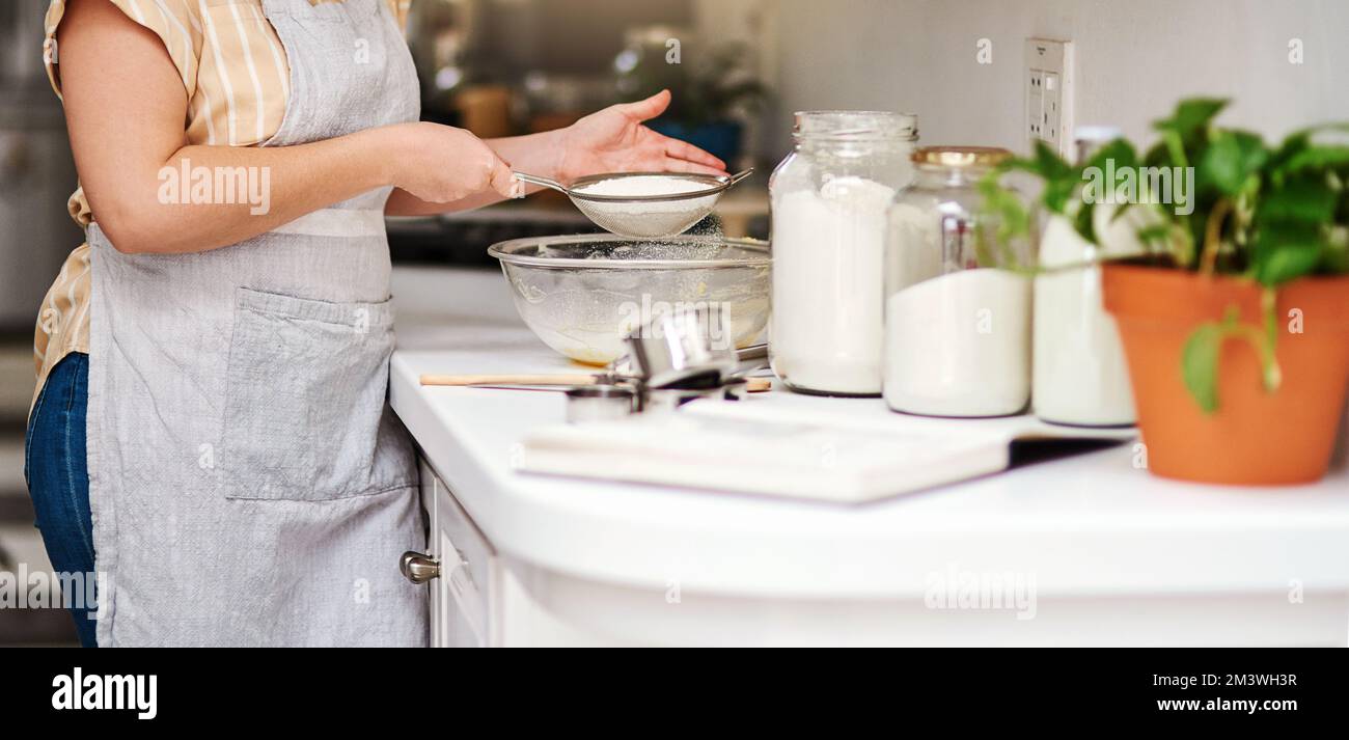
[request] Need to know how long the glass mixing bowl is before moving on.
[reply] Approx. 0.8 feet
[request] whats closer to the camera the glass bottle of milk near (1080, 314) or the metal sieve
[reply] The glass bottle of milk
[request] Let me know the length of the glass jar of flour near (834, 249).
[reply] Approx. 0.8 feet
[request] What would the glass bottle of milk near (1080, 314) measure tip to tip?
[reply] Approx. 0.8 feet
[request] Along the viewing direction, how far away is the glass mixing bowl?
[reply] Approx. 7.1 feet
